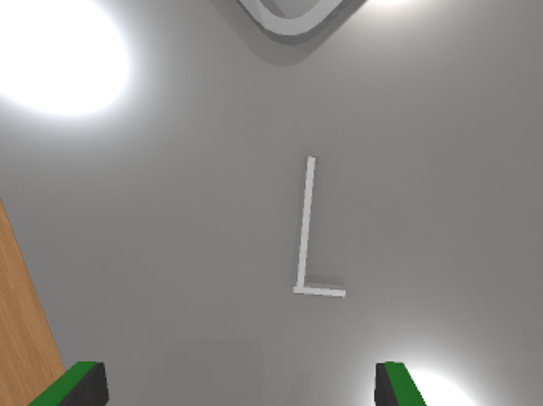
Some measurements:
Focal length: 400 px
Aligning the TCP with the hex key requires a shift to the right.
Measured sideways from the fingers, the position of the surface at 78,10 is 8.6cm left.
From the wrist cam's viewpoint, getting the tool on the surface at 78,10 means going up.
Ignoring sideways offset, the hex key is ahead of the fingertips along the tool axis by 10.7cm.
